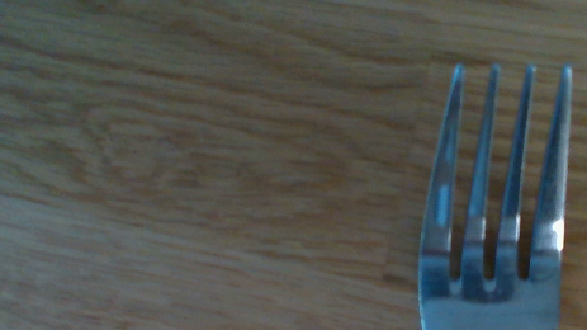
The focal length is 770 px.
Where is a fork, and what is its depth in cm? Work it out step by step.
Pixel: (488, 328)
Opposite edges: (421, 317), (556, 325)
Size in the image = √((556 − 421)² + (325 − 317)²) = 135 px
True size ≈ 2.8 cm
Depth = focal length × true size ÷ size in the image = 770 × 2.8 ÷ 135 = 16.0 cm
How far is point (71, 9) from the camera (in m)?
0.174
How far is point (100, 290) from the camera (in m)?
0.165
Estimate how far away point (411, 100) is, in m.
0.171
